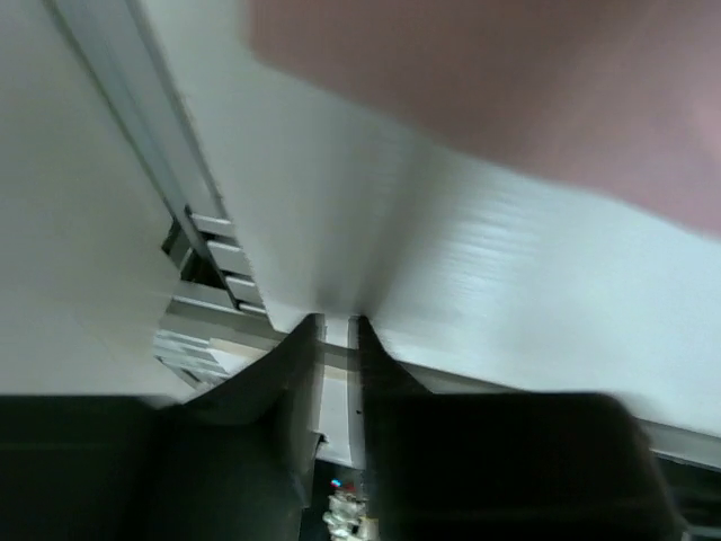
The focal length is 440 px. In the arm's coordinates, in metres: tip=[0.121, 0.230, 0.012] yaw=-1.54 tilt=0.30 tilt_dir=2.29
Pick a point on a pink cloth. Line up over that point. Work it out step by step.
Pink cloth: at (592, 95)
Going straight down, the gripper lands at: (342, 315)
Gap right in the image ≈ 0.038 m
Gap up in the image ≈ 0.100 m
Image right, in the arm's axes = (cos(yaw), sin(yaw)) = (cos(-1.54), sin(-1.54)) = (0.031, -1.000)
Image up, in the arm's axes = (-sin(yaw), cos(yaw)) = (1.000, 0.031)
Move = gap right * image right + gap up * image up = 0.038 * (0.031, -1.000) + 0.100 * (1.000, 0.031) = (0.101, -0.035) m
Target = tip + move = (0.121, 0.230) + (0.101, -0.035) = (0.222, 0.195) m
Length of the move = sqrt(0.101^2 + (-0.035)^2) = 0.107 m
Lined up before moving (within 0.02 m)? 0.107 >= 0.02, so no
